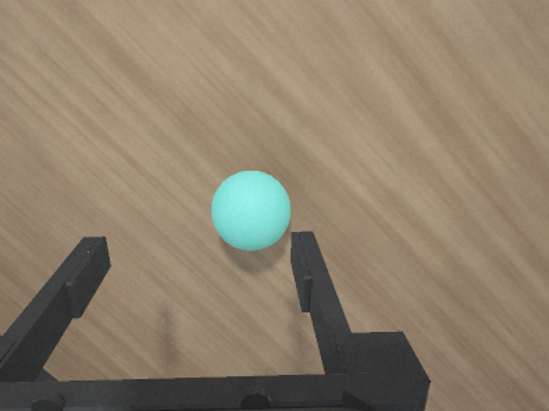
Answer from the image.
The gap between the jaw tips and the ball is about 1.7 in.
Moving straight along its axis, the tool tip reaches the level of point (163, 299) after 3.4 in.
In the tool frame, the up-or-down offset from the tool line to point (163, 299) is 3.6 in down.
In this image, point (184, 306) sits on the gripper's left.
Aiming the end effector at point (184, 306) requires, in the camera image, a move down.
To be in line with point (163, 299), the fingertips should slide 1.5 in left.
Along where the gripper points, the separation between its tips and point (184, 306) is 3.3 in.
